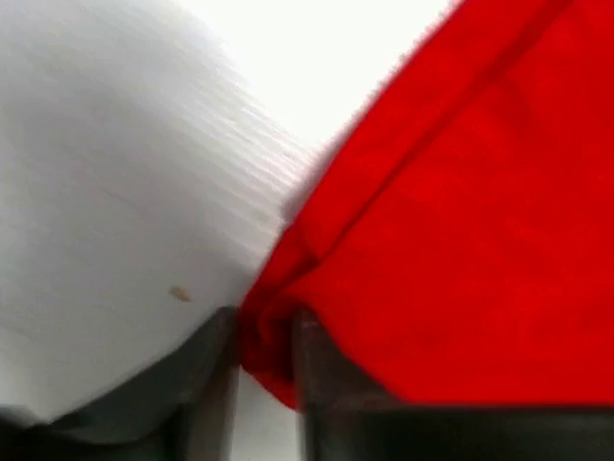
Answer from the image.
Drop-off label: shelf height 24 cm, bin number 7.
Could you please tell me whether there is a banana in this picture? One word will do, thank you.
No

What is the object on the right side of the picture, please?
It is a piece of red fabric with a folded edge.

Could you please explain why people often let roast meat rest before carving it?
Resting helps the meat keep more of its juices when it is cut.

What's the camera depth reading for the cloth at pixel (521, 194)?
It's 5.6 inches away.

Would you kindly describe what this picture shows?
A close-up view shows red fabric lying on a pale, shiny surface, with blurry dark gripper parts along the bottom edge.

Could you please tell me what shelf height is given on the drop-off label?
24 cm

